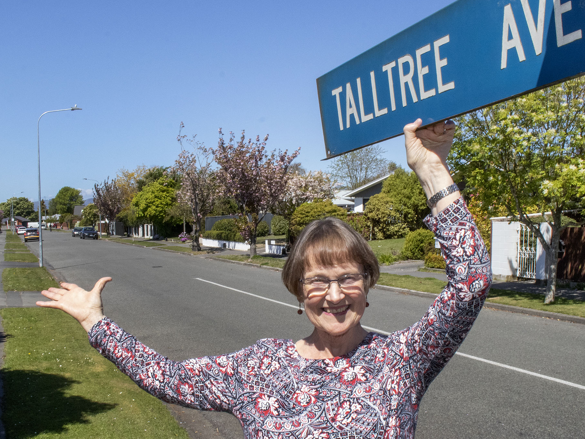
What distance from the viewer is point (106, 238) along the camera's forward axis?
61459 millimetres

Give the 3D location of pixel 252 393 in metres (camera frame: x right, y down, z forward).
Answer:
(-0.13, 0.58, 1.82)

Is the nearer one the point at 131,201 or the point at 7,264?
the point at 7,264

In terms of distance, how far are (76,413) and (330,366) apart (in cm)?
458

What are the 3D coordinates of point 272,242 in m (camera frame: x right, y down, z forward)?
(-1.20, 1.38, 32.13)

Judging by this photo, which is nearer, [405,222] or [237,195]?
[237,195]

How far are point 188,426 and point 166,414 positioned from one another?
0.92 ft

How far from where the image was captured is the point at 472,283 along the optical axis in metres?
1.56

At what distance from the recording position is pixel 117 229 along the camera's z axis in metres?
71.4

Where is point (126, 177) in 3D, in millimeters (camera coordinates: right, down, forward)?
(-23583, -6001, 76973)

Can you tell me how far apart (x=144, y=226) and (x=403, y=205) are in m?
34.0

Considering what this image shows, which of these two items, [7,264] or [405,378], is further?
[7,264]

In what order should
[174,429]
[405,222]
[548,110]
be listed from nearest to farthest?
[174,429], [548,110], [405,222]

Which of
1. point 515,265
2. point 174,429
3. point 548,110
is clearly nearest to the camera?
point 174,429

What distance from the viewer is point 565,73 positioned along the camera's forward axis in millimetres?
1388

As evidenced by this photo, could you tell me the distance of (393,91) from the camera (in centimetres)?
181

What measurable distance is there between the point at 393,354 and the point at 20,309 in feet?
41.5

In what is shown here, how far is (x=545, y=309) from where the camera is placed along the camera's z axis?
12024 millimetres

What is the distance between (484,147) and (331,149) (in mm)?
10843

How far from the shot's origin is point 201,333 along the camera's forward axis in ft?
32.8

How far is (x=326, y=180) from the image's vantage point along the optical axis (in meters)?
46.4

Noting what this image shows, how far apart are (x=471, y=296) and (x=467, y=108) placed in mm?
536

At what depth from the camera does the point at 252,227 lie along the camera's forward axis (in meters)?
28.7
